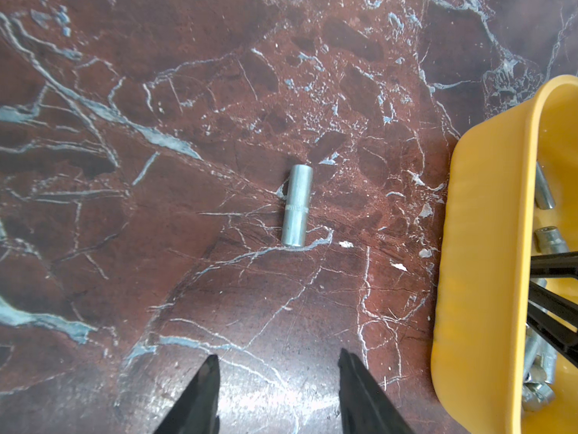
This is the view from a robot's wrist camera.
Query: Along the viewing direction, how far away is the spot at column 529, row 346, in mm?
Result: 223
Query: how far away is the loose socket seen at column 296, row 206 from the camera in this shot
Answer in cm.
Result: 16
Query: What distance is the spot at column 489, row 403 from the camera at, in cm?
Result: 15
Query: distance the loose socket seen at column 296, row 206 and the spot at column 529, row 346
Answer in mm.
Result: 233
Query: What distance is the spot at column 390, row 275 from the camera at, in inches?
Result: 8
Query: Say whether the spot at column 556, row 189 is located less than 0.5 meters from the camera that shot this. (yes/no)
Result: yes
